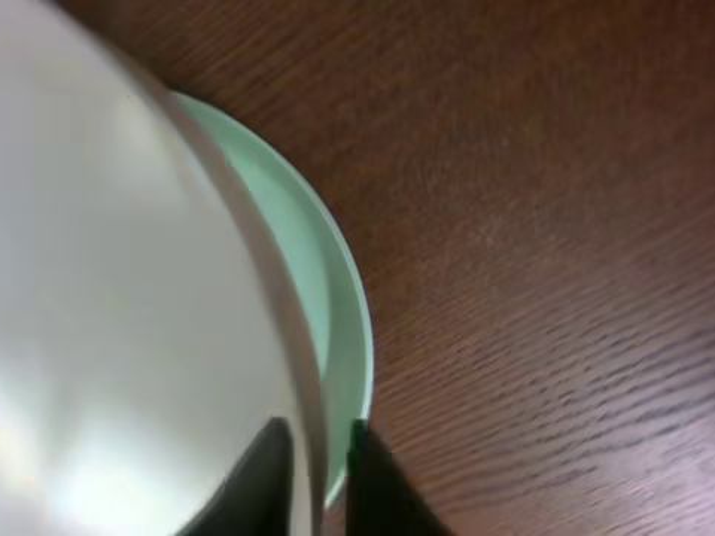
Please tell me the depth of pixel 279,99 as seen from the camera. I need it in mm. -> 179 mm
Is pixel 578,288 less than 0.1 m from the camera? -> no
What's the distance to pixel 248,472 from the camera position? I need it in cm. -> 6.9 cm
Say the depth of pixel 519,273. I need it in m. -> 0.179 m
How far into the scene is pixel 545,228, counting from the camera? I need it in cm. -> 17.7 cm
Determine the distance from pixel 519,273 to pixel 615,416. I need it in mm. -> 62 mm
